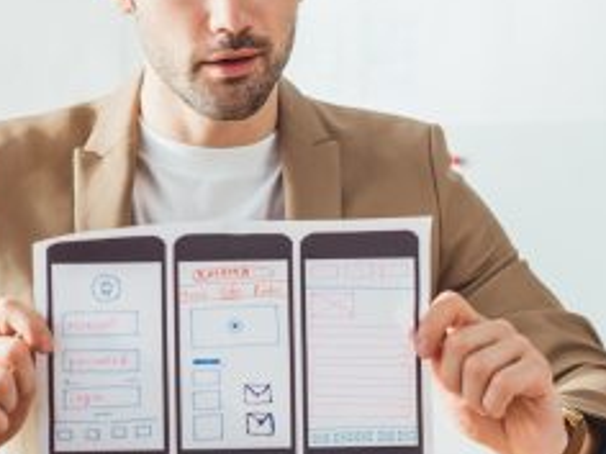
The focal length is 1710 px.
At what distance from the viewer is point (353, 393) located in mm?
1637

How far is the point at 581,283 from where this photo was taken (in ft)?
9.84

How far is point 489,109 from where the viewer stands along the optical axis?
9.97 feet

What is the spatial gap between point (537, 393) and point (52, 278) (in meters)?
0.49

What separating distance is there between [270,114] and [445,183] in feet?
0.81

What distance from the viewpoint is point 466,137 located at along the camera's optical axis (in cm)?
306

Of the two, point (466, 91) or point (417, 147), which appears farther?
point (466, 91)

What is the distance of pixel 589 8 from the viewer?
2.98m

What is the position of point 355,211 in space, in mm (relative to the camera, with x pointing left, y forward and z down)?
(-67, 2216, -20)

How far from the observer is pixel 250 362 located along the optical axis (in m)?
1.63

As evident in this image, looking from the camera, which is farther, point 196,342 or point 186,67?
point 186,67

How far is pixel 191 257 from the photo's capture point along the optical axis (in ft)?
5.34

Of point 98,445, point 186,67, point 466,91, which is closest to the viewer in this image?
point 98,445

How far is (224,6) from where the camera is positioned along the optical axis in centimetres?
216

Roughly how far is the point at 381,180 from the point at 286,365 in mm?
648

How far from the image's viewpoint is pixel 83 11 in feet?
11.7

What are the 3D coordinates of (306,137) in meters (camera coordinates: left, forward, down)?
(-0.01, 2.24, -0.12)

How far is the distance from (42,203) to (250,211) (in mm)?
273

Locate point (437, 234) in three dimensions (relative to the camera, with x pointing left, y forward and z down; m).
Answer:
(-0.17, 2.22, 0.01)

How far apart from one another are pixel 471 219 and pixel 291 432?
0.66m

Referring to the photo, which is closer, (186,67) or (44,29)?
(186,67)

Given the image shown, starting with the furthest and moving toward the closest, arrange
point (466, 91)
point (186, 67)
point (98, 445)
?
point (466, 91) > point (186, 67) > point (98, 445)

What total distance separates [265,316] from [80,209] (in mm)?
606
